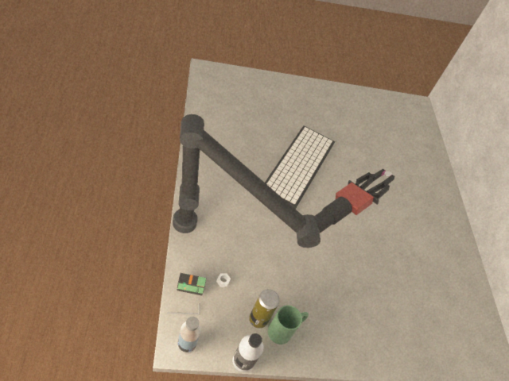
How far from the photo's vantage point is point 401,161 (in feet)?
5.922

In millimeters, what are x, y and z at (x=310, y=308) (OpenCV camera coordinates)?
(156, 329, 1373)

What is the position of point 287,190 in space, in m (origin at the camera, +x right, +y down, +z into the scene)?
(0.106, 0.001, 1.590)

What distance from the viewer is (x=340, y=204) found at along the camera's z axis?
1184 mm

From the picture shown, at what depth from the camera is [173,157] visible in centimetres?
276.2

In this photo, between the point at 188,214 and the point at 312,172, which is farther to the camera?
the point at 312,172

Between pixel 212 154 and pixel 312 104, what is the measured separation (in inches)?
34.12

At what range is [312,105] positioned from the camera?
1.891 metres

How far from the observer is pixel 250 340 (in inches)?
44.40

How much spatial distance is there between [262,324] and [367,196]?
1.400ft

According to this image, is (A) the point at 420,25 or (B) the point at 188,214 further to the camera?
(A) the point at 420,25

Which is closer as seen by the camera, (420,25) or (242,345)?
(242,345)

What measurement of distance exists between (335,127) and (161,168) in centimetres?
118.4

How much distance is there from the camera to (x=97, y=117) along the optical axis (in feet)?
9.266

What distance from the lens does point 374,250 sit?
153.9cm

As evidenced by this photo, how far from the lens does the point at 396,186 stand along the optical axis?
1.723 metres

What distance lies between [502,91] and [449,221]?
1.494 feet
